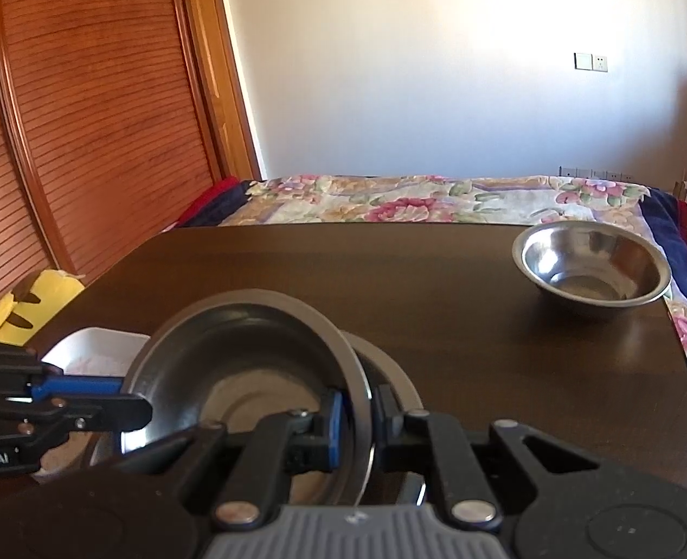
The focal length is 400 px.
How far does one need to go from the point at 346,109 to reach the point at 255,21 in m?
0.77

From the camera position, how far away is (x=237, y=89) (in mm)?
2088

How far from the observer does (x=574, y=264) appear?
11.71 inches

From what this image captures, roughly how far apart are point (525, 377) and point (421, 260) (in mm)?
167

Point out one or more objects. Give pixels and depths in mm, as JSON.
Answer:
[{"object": "small steel bowl", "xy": [592, 265], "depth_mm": 290}]

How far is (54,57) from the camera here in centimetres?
70.7

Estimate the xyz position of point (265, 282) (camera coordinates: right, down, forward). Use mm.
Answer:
(-75, 3, 386)

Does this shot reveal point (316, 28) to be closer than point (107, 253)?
No

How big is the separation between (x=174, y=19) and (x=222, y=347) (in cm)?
135.8

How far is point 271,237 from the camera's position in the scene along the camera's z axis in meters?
0.48

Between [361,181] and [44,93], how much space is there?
3.564 ft

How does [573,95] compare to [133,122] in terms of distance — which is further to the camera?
[573,95]

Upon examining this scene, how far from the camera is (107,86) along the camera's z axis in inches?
34.82

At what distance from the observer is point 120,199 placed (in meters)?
1.00

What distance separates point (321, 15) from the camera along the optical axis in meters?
1.77

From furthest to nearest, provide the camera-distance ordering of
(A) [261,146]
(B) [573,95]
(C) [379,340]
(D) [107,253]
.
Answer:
(A) [261,146], (B) [573,95], (D) [107,253], (C) [379,340]

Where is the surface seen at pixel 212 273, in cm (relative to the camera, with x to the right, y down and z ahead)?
(-14.5, -0.7, 42.9)

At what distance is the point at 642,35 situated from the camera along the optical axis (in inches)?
46.98
